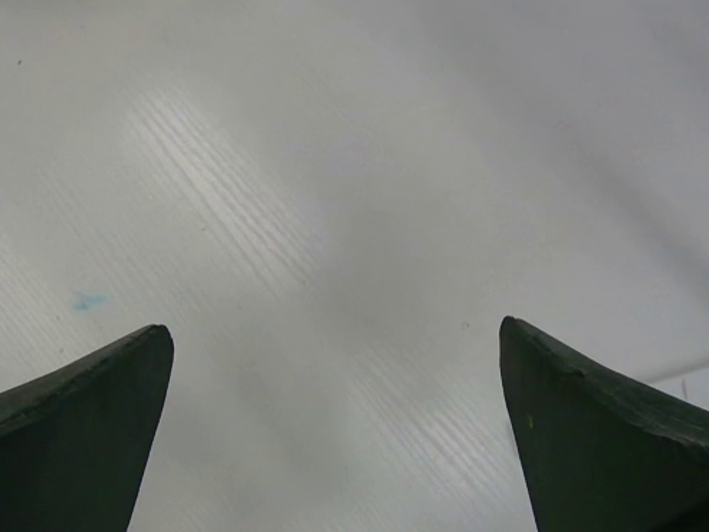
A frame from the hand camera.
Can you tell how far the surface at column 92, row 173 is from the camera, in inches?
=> Approx. 13.5 in
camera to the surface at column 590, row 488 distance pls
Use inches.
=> Approx. 3.7 in
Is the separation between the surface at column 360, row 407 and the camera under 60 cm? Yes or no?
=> Yes
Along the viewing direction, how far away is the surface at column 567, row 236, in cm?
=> Approx. 36.1 cm
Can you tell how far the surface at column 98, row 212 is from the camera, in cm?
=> Approx. 33.8 cm
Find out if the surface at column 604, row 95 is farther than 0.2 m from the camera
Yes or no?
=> Yes
